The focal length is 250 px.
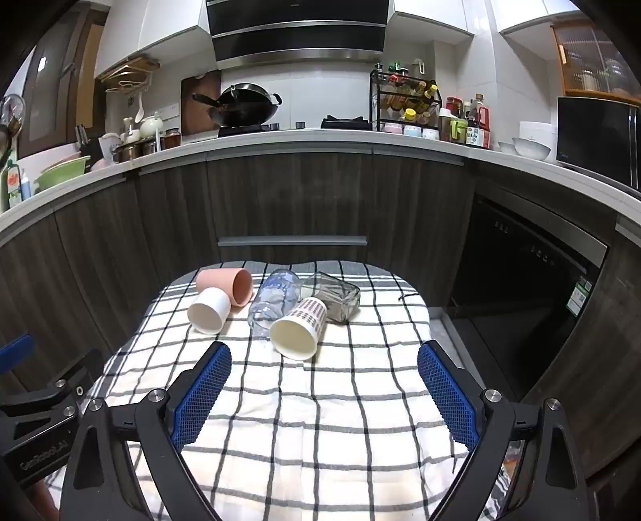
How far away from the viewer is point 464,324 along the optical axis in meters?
0.888

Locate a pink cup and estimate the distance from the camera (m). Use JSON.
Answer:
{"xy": [220, 281], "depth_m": 0.438}

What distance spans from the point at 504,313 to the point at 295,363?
0.674 metres

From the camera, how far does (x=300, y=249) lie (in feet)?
3.093

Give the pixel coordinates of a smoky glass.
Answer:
(336, 299)

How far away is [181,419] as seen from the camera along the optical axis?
0.198ft

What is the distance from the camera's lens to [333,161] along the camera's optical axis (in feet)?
2.551

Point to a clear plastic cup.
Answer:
(276, 299)

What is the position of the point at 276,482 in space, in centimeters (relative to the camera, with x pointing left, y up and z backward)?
(5.2, -22.3, -19.3)

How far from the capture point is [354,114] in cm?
114.8

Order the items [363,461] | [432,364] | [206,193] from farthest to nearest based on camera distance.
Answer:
[206,193] → [363,461] → [432,364]

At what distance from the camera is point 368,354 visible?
14.50 inches

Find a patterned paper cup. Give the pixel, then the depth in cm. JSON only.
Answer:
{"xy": [298, 330], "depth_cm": 34.1}

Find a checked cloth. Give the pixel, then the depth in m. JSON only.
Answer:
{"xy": [320, 400], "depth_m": 0.297}

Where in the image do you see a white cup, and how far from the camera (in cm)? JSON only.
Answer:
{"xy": [209, 310], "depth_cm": 37.3}

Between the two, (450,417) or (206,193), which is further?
(206,193)

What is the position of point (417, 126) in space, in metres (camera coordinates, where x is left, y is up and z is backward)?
(-0.436, 0.699, -0.938)

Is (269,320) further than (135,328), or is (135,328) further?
(135,328)

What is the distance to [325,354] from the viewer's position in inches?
14.68

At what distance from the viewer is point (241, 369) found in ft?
1.112

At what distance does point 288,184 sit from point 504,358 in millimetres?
936

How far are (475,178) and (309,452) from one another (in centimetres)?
96.3

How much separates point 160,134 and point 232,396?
1.454 m
